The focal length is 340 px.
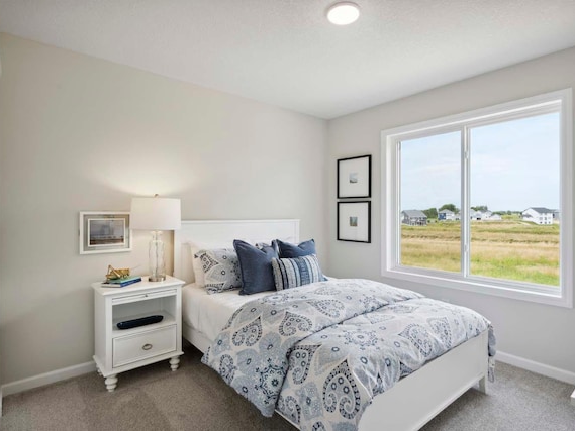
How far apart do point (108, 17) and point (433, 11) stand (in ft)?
6.84

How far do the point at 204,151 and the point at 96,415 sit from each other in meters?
2.31

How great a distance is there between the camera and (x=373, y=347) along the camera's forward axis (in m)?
1.69

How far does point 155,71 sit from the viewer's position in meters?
2.97

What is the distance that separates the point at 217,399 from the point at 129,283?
110 cm

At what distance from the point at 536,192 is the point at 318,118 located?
2524 mm

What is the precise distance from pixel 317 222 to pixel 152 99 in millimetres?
2447

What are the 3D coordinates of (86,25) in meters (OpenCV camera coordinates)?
(-1.38, -1.30, 2.27)

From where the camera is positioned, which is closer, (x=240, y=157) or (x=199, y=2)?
(x=199, y=2)

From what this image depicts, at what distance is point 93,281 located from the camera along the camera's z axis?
8.90 ft

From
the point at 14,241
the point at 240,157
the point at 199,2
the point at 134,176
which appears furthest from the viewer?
the point at 240,157

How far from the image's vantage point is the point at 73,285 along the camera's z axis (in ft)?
8.59

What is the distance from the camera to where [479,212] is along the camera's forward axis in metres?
3.22

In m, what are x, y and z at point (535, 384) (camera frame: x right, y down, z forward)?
(1.87, 1.28, 2.57)

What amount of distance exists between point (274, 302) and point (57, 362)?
1.81m

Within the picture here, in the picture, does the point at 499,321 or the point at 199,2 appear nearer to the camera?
the point at 199,2

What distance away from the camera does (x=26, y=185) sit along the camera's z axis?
2.42 m

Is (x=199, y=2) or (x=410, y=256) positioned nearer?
(x=199, y=2)

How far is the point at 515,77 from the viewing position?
2.87 metres

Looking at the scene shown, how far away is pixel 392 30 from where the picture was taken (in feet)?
7.64

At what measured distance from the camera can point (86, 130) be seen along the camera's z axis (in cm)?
268

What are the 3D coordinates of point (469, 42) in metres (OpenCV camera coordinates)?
(1.33, -1.27, 2.48)

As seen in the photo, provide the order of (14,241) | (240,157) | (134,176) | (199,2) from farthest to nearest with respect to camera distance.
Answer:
(240,157), (134,176), (14,241), (199,2)
